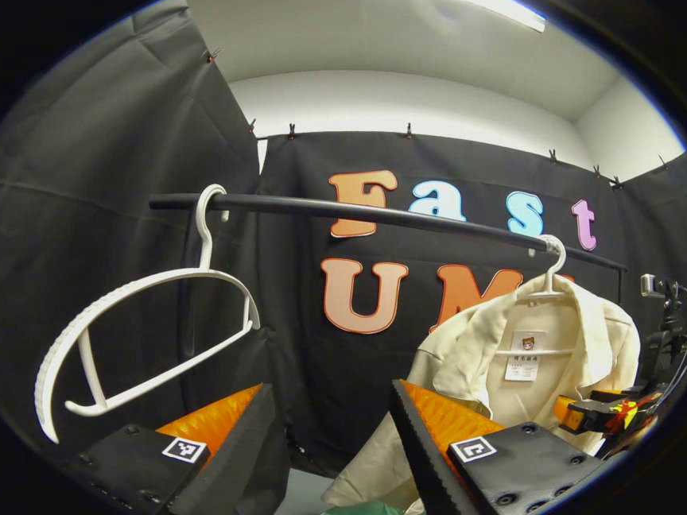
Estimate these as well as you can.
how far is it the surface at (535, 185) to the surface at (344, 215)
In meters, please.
1.27 m
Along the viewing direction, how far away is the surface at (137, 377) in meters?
0.40 m
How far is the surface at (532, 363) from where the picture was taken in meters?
0.28 m
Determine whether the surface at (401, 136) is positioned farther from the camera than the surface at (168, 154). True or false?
true
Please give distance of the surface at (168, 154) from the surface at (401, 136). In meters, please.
1.13 m
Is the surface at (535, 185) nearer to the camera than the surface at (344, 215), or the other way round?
the surface at (344, 215)
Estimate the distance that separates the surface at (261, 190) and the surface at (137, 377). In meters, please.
1.15 m
